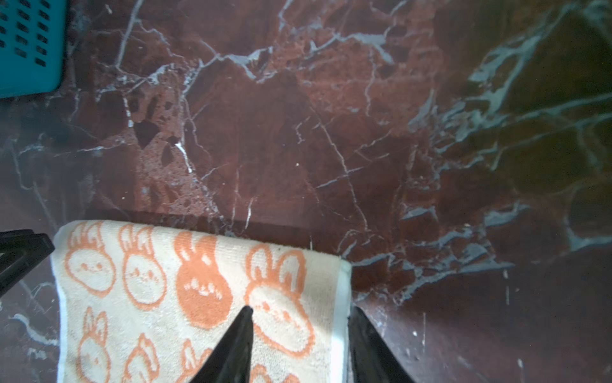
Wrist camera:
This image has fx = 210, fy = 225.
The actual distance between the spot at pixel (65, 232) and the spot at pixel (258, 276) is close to 7 inches.
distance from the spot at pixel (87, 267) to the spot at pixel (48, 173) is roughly 5 inches
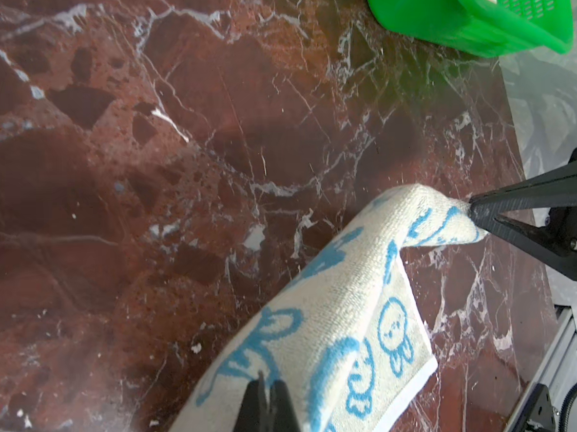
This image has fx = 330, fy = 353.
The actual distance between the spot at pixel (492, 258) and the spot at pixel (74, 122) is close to 20 inches.
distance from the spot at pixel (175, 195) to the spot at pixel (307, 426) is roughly 6 inches
